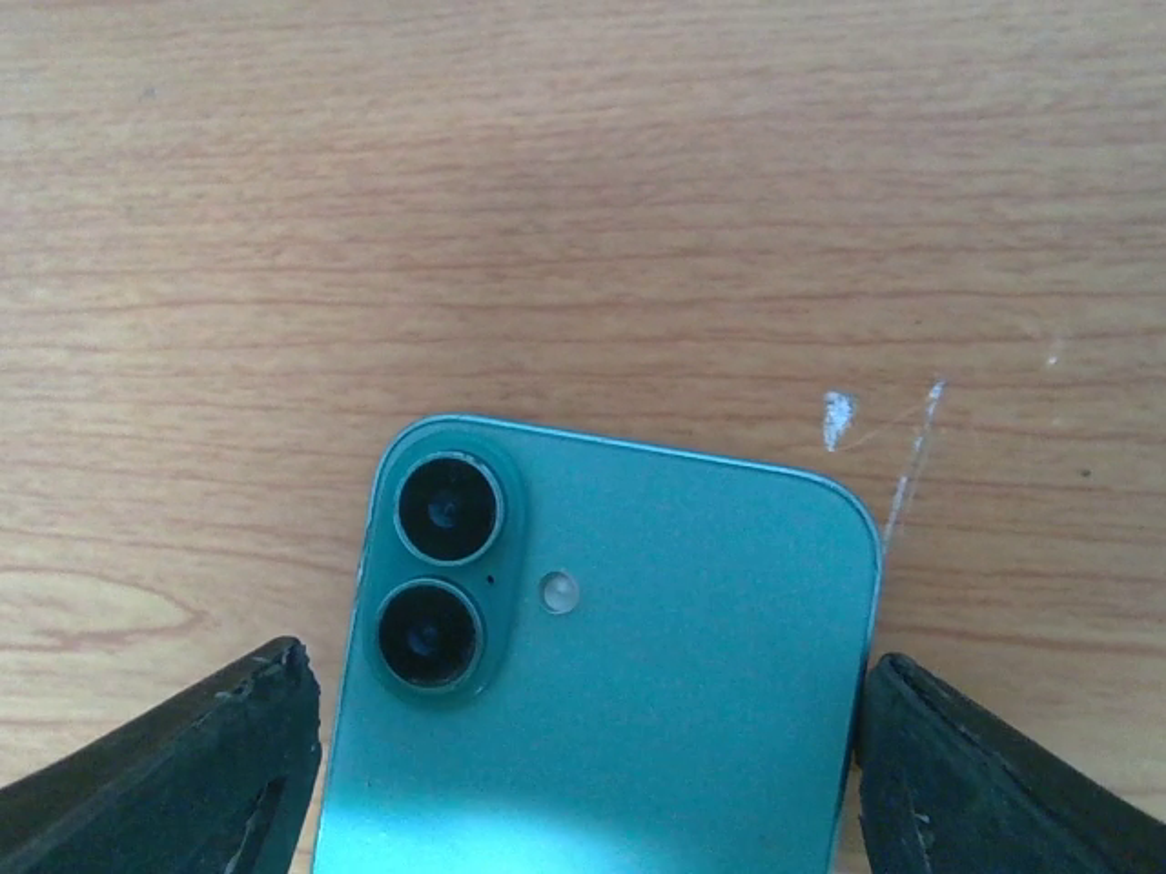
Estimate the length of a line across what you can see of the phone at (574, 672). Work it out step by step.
Real size ≈ 7.0 cm
Endpoints: (350, 637), (852, 717)
Apparent size = √((852 − 350)² + (717 − 637)²) = 508 px
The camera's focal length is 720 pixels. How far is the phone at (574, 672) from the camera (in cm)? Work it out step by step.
Depth = focal length × real size / apparent size = 720 × 7.0 / 508 = 9.9 cm
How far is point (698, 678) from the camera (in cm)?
9.5
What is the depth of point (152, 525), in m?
0.117
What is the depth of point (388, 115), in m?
0.112
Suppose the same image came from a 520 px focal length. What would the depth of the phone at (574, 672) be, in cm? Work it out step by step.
Depth = focal length × real size / apparent size = 520 × 7.0 / 508 = 7.2 cm
